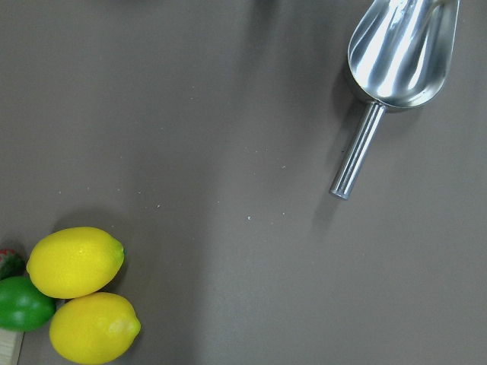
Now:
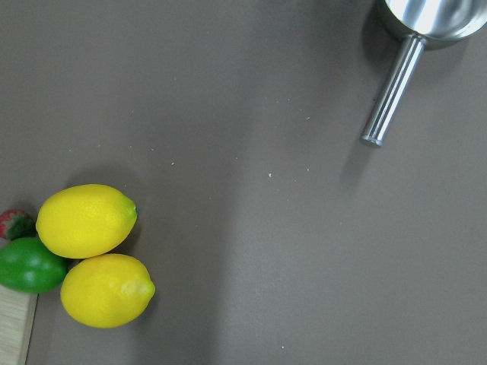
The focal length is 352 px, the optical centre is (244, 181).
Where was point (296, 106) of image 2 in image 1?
[273, 155]
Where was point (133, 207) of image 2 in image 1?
[121, 249]
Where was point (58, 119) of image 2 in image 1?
[48, 162]
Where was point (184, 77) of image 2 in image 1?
[170, 127]
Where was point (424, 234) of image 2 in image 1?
[387, 272]
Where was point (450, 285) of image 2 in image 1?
[409, 318]
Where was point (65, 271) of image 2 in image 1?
[53, 309]
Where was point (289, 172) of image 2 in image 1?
[266, 215]
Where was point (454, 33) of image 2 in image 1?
[410, 99]
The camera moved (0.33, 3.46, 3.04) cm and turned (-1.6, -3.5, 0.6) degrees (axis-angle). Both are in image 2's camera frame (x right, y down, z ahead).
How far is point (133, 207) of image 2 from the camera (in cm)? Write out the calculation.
Match in image 1: (121, 249)
Lens distortion: small
Corrected for the turn = (121, 249) rotated by (1.6, 3.5, -0.6) degrees = (146, 239)
Parallax in y = 239 - 207 = 32 px
Pixels from centre = 239 - 181 = 58 px
Depth = (focal length * move down - pixels from centre * move ahead) / parallax = (352 * 3.46 - 58 * 3.04) / 32 = (1217.92 - 176.32) / 32 = 1041.6 / 32 = 32.5 cm
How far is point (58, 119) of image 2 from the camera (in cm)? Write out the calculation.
Match in image 1: (48, 162)
Lens distortion: small
Corrected for the turn = (48, 162) rotated by (1.6, 3.5, -0.6) degrees = (75, 155)
Parallax in y = 155 - 119 = 36 px
Pixels from centre = 155 - 181 = -26 px
Depth = (focal length * move down - pixels from centre * move ahead) / parallax = (352 * 3.46 - (-26) * 3.04) / 36 = (1217.92 - (-79.04)) / 36 = 1296.96 / 36 = 36.0 cm
